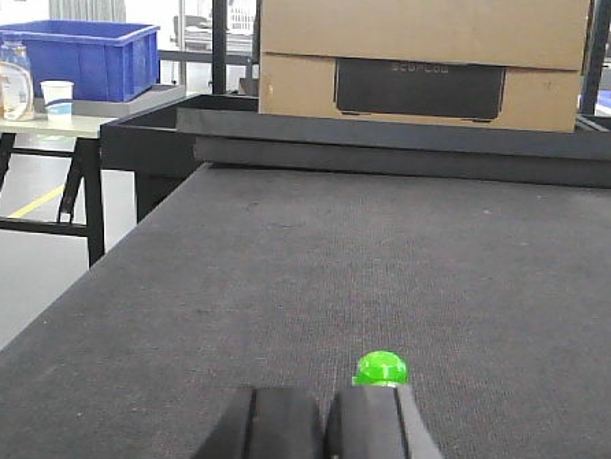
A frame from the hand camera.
Q: what is distance of the blue bin at (74,58) to the camera
In cm, please. Leave out the unit.
A: 155.0
Q: What's the as-the-crow-flies distance from point (429,451) to the cup at (56,96) (cm)? Leave out the unit.
A: 154.0
Q: depth of the belt at (507,324)
In cm, please. Leave out the unit.
A: 53.5
Q: Need depth of the big cardboard box at (425,43) from the camera. In cm, please. Leave out the unit.
A: 97.8
